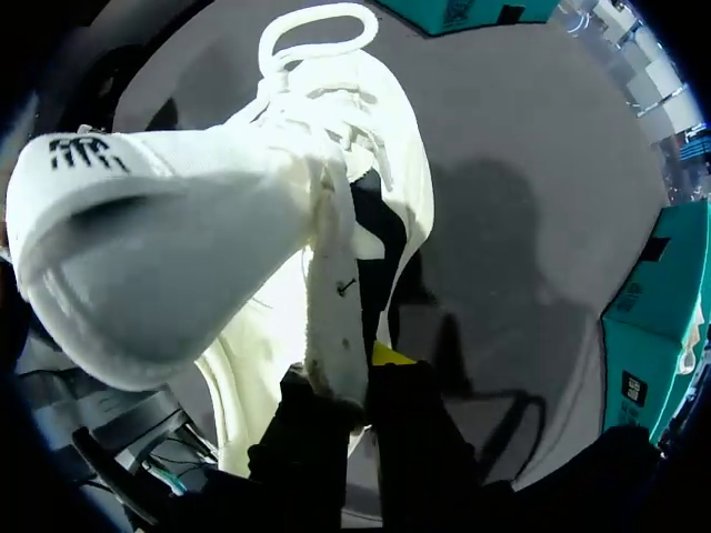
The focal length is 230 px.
Camera-to-point at (539, 320) range, in mm? No need to be exact. Answer in JSON.
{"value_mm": 179}
Camera-to-point at (420, 265) range, in mm? No need to be exact. Answer in JSON.
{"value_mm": 196}
Camera-to-point at (529, 386) range, in mm? No need to be exact. Answer in JSON.
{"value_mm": 180}
Camera-to-point at (192, 390) range, in mm? No need to be exact. Answer in JSON.
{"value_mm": 244}
Camera-to-point at (451, 90) range, in mm? No need to be exact. Answer in JSON.
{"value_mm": 185}
Camera-to-point at (521, 393) range, in mm? No need to be exact. Answer in JSON.
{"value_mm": 181}
Does the point at (439, 321) lie beyond 300 mm of the camera? Answer in JSON.
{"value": false}
